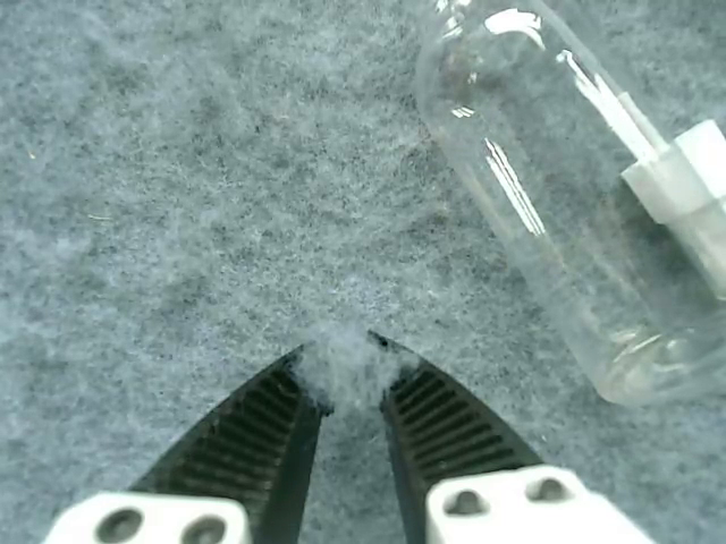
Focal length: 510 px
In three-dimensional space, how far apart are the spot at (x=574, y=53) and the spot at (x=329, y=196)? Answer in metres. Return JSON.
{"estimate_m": 0.079}

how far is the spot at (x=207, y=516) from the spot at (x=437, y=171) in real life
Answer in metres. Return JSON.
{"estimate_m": 0.101}

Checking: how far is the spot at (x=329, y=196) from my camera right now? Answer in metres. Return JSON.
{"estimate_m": 0.141}

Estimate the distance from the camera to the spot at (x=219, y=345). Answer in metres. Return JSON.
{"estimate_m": 0.138}

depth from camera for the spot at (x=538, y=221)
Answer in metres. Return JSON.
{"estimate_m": 0.139}

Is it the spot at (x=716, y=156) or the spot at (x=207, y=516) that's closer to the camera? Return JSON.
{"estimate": "spot at (x=207, y=516)"}

